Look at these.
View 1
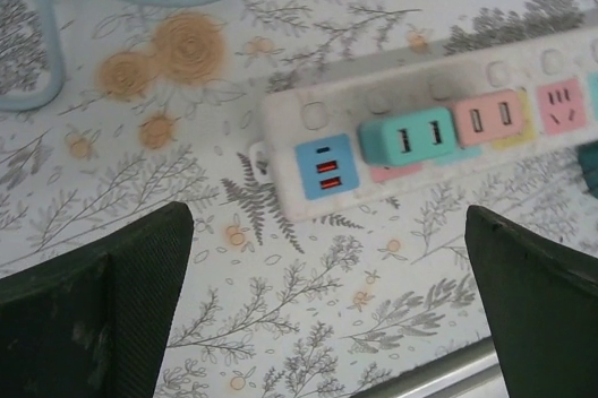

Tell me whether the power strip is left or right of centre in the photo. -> right
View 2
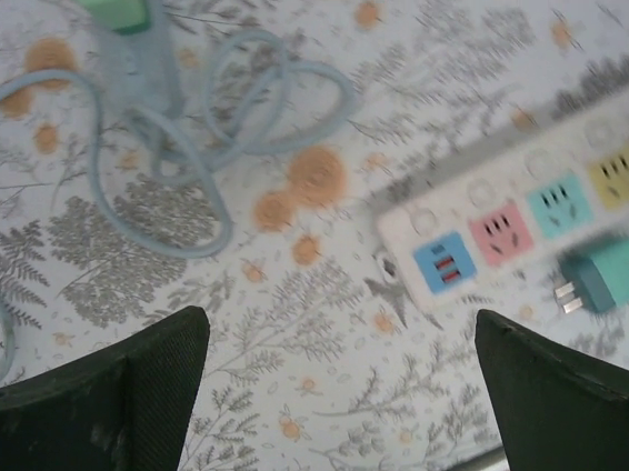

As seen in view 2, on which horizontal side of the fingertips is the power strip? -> right
